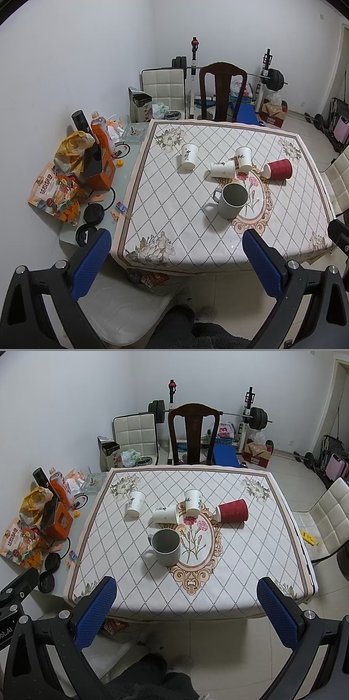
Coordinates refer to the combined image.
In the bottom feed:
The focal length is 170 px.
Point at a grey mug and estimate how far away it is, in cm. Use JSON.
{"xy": [166, 547], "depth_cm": 53.3}
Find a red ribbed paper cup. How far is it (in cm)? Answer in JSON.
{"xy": [232, 511], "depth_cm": 60.1}
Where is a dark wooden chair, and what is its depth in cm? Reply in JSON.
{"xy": [193, 433], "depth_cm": 127.8}
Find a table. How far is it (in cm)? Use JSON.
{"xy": [242, 585], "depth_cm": 50.5}
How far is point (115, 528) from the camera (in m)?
0.628
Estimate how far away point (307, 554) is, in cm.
56.4
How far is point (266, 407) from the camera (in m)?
1.830
